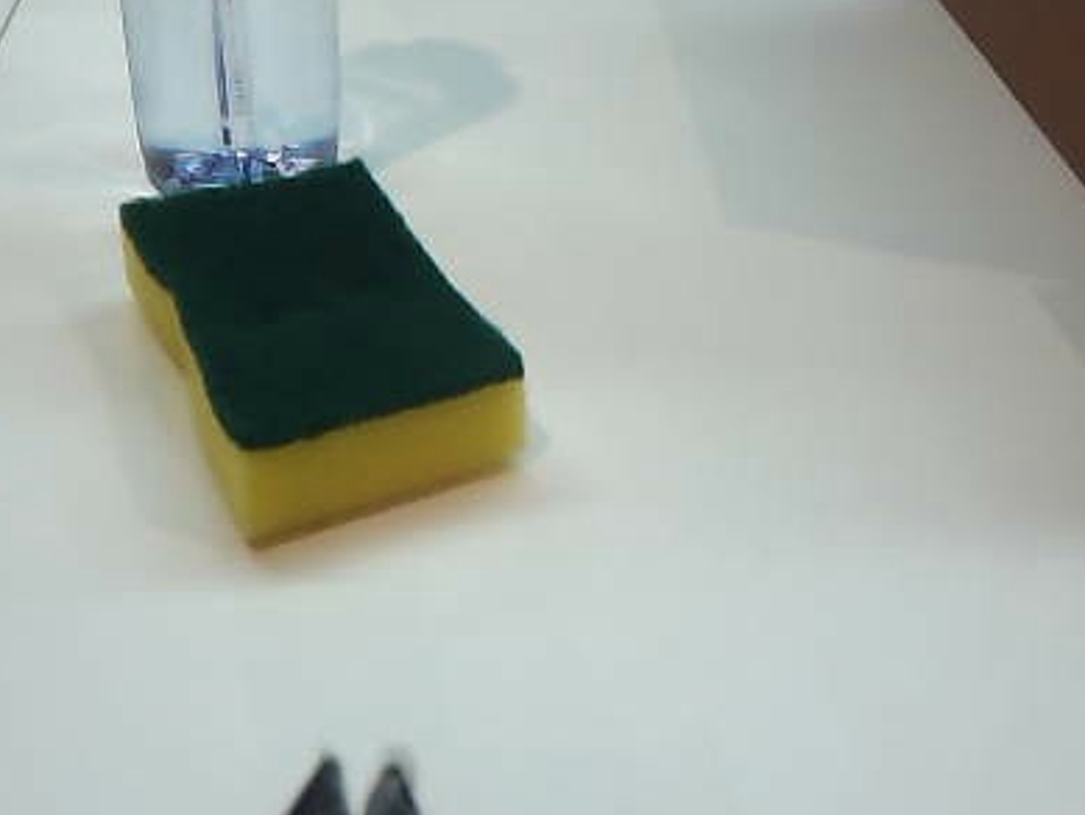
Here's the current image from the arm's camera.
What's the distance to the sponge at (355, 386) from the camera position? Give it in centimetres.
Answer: Roughly 28.3cm.
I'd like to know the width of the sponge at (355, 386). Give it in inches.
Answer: Roughly 2.7in.
